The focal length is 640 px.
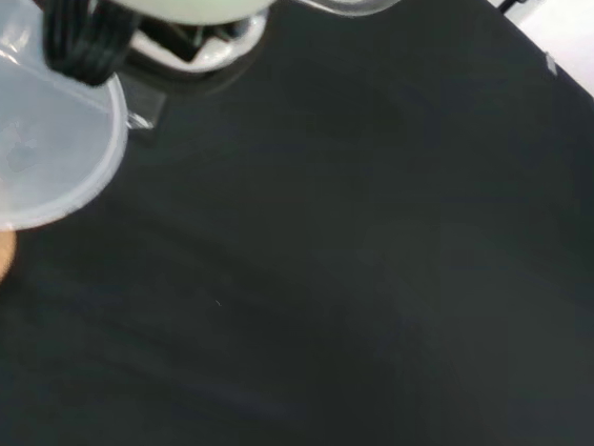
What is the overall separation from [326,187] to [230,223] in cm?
11.5

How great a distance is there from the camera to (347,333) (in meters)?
0.48

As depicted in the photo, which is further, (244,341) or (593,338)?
(593,338)

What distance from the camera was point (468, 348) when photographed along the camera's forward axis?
1.855ft

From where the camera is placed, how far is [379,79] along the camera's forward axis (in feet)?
2.21

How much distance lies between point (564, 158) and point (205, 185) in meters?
0.63

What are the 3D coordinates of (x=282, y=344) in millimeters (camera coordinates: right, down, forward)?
(-10, 83, 434)

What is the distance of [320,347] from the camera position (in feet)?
1.49

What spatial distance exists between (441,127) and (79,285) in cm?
47.0

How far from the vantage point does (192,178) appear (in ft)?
1.48

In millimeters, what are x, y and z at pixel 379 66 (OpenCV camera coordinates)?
(87, -166, 685)

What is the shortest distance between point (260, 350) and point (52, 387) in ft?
0.44

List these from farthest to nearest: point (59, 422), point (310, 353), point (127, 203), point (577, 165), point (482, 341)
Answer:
point (577, 165) > point (482, 341) > point (310, 353) > point (127, 203) > point (59, 422)

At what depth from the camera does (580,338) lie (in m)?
0.70

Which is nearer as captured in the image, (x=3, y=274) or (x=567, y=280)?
(x=3, y=274)

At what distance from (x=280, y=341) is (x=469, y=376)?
0.668 feet

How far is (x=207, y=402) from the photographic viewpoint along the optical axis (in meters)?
0.38

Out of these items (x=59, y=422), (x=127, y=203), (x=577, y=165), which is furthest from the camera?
(x=577, y=165)

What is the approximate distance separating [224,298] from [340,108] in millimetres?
256

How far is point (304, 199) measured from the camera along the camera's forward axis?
514 millimetres

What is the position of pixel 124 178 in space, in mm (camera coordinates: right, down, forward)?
(-110, -29, 414)

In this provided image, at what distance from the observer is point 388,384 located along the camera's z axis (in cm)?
48.2

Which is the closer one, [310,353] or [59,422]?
[59,422]
